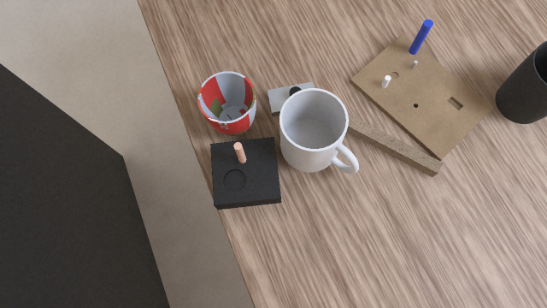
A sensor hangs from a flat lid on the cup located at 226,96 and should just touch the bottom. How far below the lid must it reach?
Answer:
about 0.073 m
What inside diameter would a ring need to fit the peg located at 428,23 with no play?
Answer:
about 0.013 m
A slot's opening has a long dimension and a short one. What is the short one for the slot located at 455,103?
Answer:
about 0.011 m
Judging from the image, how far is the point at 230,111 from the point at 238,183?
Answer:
about 0.118 m
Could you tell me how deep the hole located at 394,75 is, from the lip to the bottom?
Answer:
about 0.003 m
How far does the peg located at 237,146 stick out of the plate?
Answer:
about 0.054 m
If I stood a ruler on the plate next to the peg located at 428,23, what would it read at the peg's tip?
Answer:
about 0.065 m
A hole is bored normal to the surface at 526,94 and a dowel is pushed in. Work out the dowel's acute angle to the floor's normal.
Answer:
about 88°
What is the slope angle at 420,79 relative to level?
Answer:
about 0°
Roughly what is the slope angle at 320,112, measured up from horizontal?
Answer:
about 90°
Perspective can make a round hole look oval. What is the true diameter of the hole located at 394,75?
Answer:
about 0.012 m
